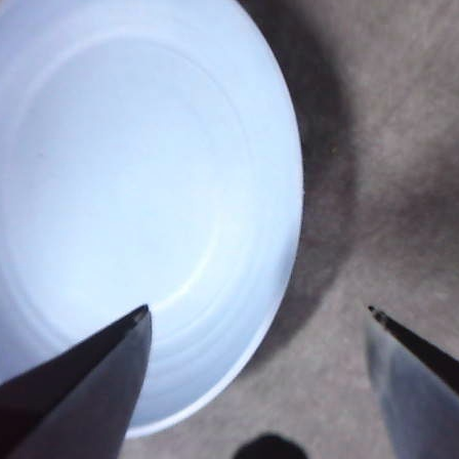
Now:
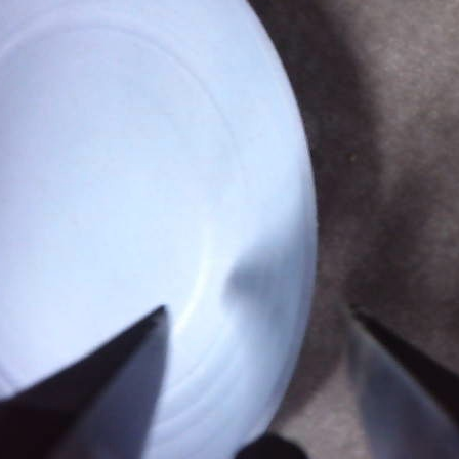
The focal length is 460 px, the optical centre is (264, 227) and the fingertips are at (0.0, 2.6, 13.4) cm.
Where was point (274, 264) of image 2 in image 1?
[269, 238]
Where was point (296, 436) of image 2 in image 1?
[280, 364]
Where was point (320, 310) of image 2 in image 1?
[304, 265]
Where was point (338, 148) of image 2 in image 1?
[323, 142]
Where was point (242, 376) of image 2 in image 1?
[233, 325]
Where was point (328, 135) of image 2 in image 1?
[316, 132]
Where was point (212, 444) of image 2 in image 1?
[203, 377]
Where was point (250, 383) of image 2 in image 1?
[239, 328]
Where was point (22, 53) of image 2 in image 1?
[75, 60]
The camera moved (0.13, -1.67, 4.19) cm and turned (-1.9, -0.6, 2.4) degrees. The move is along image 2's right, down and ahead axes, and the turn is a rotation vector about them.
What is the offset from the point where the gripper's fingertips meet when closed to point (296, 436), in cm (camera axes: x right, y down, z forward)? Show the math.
Match in image 1: (280, 364)
Lens distortion: small
Without the rotation = (280, 364) rotated by (1.9, 0.6, -2.4) degrees = (290, 347)
Disparity in y = 347 - 436 = -89 px
Pixels from centre = 347 - 227 = 120 px
Depth = (focal length × move down - pixels from centre × move ahead) / disparity = (460 × (-1.67) - 120 × 4.19) / (-89) = (-768.2 - 502.8) / (-89) = -1271 / (-89) = 14.3 cm
Right of the camera = (x - centre x) × depth / focal length = (296 - 264) × 14.3 / 460 = 1.0 cm
Down from the camera = (y - centre y) × depth / focal length = (436 - 227) × 14.3 / 460 = 6.5 cm
From the fingertips = (right, down, depth) - fingertips = (1.0, 6.5, 14.3) - (0.0, 2.6, 13.4) = (1.0, 3.9, 0.9) cm
If I closed now, would that point be between the fingertips? no
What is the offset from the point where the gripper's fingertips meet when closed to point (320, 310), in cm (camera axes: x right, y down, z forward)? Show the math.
Match in image 1: (304, 265)
Lens distortion: small
Without the rotation = (304, 265) rotated by (1.9, 0.6, -2.4) degrees = (310, 248)
Disparity in y = 248 - 310 = -62 px
Pixels from centre = 248 - 227 = 21 px
Depth = (focal length × move down - pixels from centre × move ahead) / disparity = (460 × (-1.67) - 21 × 4.19) / (-62) = (-768.2 - 87.99) / (-62) = -856.19 / (-62) = 13.8 cm
Right of the camera = (x - centre x) × depth / focal length = (320 - 264) × 13.8 / 460 = 1.7 cm
Down from the camera = (y - centre y) × depth / focal length = (310 - 227) × 13.8 / 460 = 2.5 cm
From the fingertips = (right, down, depth) - fingertips = (1.7, 2.5, 13.8) - (0.0, 2.6, 13.4) = (1.7, -0.1, 0.4) cm
If I closed now, would that point be between the fingertips? yes
